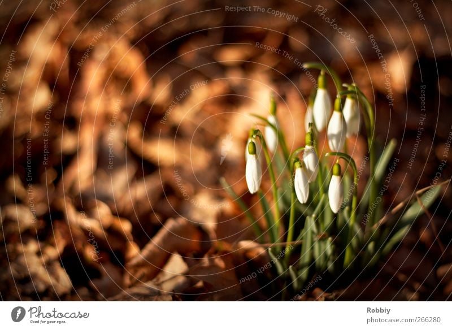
Before the grasp: does the clump of snowdrops fit within a 20 cm grip aperture?
Options: No | Yes
=> Yes
In the real world, how wide is the snowdrop flower at (x=321, y=104)? Round it.
=> 1 cm.
How far is the green leaf at (x=411, y=217) from me, looking through this camera?
Options: 65 cm | 38 cm
=> 38 cm
Give an estimate of the overall length of the snowdrop flower at (x=321, y=104).
Options: 2 cm | 1 cm | 3 cm
=> 3 cm
